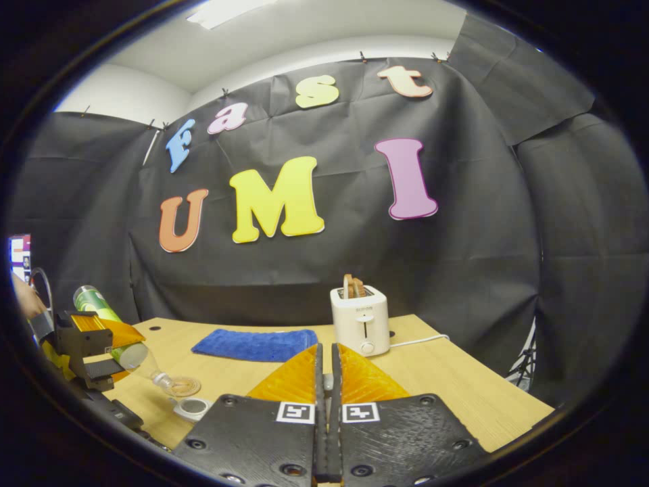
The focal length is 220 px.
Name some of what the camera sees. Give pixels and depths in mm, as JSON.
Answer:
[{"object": "toaster", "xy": [359, 320], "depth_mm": 417}]

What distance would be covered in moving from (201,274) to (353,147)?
2.541ft

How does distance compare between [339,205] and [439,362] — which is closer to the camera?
[439,362]

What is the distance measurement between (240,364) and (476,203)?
2.658 ft

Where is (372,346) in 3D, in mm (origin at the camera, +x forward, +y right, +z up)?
(419, 104, -245)

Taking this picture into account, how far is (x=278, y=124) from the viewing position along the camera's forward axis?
785 millimetres

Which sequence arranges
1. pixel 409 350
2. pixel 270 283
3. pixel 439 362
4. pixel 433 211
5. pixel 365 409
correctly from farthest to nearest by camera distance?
1. pixel 270 283
2. pixel 433 211
3. pixel 409 350
4. pixel 439 362
5. pixel 365 409

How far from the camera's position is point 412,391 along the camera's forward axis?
275 millimetres

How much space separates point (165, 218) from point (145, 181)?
1.196ft

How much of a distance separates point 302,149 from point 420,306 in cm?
72.9

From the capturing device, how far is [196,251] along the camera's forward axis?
0.79 meters

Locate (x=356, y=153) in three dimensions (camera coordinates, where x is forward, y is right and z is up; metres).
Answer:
(0.683, 0.105, 0.339)

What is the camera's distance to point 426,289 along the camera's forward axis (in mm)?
631

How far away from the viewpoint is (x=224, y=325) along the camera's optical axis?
78.0 centimetres

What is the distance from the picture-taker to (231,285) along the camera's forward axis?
0.76m

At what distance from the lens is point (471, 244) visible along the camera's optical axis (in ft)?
1.82

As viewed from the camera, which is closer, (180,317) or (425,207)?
(425,207)

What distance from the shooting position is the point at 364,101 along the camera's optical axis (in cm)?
68.0
